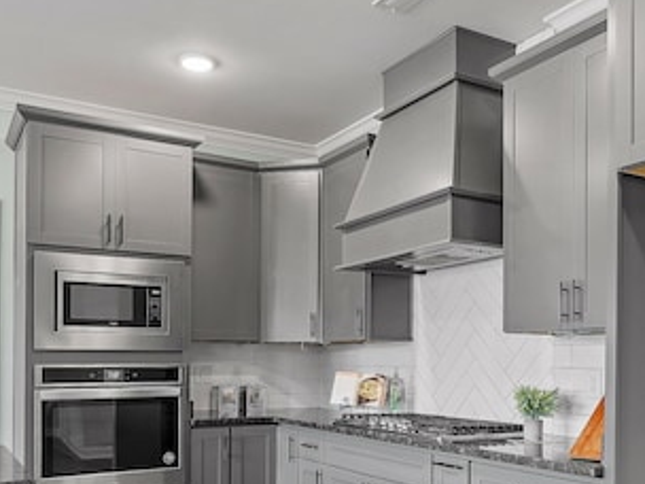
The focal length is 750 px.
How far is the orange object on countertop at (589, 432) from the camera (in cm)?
253.9
